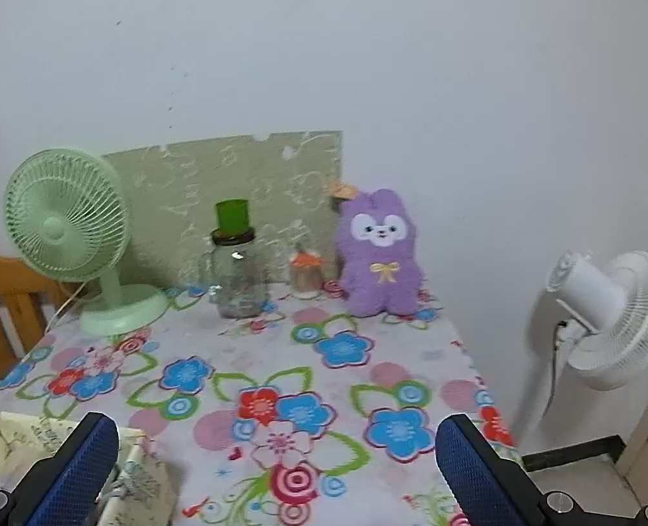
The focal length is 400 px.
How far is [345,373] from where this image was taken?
0.50m

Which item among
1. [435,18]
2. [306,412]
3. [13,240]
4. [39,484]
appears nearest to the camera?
[39,484]

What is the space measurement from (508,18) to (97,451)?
0.85 meters

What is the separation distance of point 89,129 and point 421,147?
24.73 inches

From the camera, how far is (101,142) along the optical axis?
652mm

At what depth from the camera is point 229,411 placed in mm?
431

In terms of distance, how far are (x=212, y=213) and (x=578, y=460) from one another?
143.5cm

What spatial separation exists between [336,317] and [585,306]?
47.3cm

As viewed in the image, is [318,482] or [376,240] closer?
[318,482]

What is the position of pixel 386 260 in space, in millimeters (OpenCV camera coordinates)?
(101, -4, 630)

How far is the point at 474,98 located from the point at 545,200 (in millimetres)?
260

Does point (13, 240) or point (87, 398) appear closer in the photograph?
point (87, 398)

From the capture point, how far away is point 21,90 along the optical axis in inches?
23.06

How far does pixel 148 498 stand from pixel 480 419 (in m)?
0.36

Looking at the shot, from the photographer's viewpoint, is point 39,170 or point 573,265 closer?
point 39,170

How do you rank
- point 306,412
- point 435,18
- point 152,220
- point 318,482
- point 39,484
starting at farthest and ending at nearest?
point 152,220, point 435,18, point 306,412, point 318,482, point 39,484

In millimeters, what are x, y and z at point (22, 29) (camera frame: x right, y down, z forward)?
(-591, -517, 532)

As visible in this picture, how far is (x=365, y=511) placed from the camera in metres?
0.30

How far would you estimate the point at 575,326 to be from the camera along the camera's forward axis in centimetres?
65.9

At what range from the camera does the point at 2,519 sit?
0.158 feet

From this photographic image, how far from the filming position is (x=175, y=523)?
0.926 ft

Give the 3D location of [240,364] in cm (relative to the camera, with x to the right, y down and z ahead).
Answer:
(-11.3, 13.9, 52.1)

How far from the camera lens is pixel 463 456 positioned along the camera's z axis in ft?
0.31
